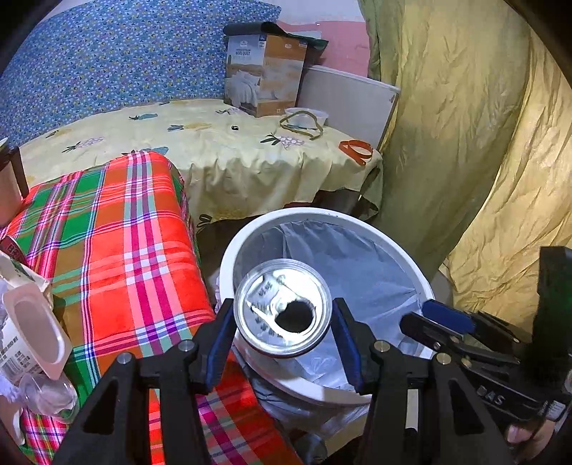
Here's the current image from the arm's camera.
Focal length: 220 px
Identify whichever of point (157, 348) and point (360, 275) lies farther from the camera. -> point (360, 275)
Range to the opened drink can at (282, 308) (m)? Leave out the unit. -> 0.100
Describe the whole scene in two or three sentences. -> A black gripper holds an opened can above a round white bin lined with a grey bag. To the left is a table with a red and green plaid cloth and some plastic containers. Behind them are a surface covered with a pale yellow patterned sheet, a cardboard box and a yellowish curtain.
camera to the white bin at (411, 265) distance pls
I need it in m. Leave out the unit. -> 0.253
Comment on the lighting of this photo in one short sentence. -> The scene is brightly and fairly evenly lit.
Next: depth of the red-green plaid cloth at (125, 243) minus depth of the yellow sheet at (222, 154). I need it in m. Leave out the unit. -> -0.361
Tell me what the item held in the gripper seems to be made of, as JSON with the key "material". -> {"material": "metal"}
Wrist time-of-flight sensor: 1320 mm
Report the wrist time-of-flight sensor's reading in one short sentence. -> The wrist time-of-flight sensor reads 1320 mm.
